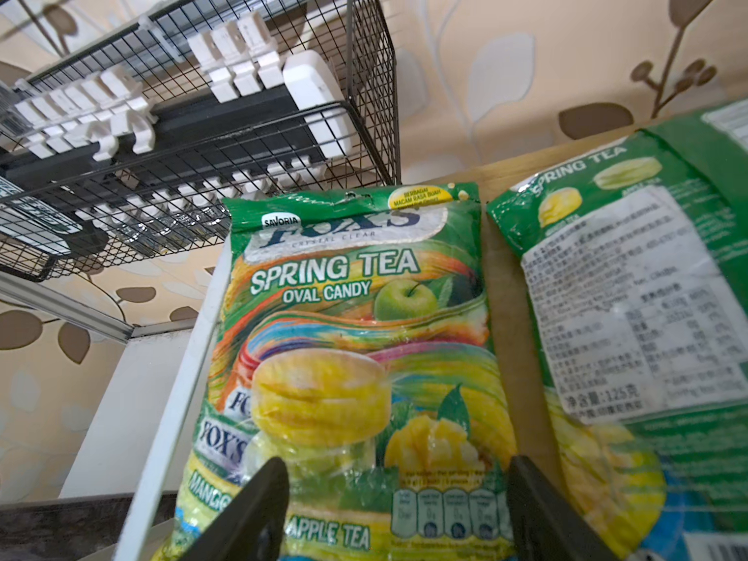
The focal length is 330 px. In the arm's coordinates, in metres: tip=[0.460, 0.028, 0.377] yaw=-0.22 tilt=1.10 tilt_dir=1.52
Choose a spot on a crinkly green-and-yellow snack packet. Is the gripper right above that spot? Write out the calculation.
Crinkly green-and-yellow snack packet: at (349, 332)
Going straight down, the gripper lands at: (405, 480)
Gap right in the picture ≈ -0.016 m
Gap up in the picture ≈ 0.046 m
Picture right, in the arm's axes = (cos(yaw), sin(yaw)) = (cos(-0.22), sin(-0.22)) = (0.976, -0.218)
Picture up, in the arm's axes = (-sin(yaw), cos(yaw)) = (0.218, 0.976)
Move = gap right × picture right + gap up × picture up = -0.016 × (0.976, -0.218) + 0.046 × (0.218, 0.976) = (-0.006, 0.048) m
New position = tip + move = (0.460, 0.028) + (-0.006, 0.048) = (0.454, 0.076) m
Distance to move = √((-0.006)² + 0.048²) = 0.048 m
Lined up (within 0.02 m)? 0.048 ≥ 0.02, so no
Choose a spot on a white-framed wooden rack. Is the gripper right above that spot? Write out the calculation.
White-framed wooden rack: at (181, 398)
Going straight down, the gripper lands at: (405, 480)
Gap right in the picture ≈ -0.100 m
Gap up in the picture ≈ 0.033 m
Picture right, in the arm's axes = (cos(yaw), sin(yaw)) = (cos(-0.22), sin(-0.22)) = (0.976, -0.218)
Picture up, in the arm's axes = (-sin(yaw), cos(yaw)) = (0.218, 0.976)
Move = gap right × picture right + gap up × picture up = -0.100 × (0.976, -0.218) + 0.033 × (0.218, 0.976) = (-0.090, 0.054) m
New position = tip + move = (0.460, 0.028) + (-0.090, 0.054) = (0.370, 0.082) m
Distance to move = √((-0.090)² + 0.054²) = 0.105 m
Lined up (within 0.02 m)? 0.105 ≥ 0.02, so no
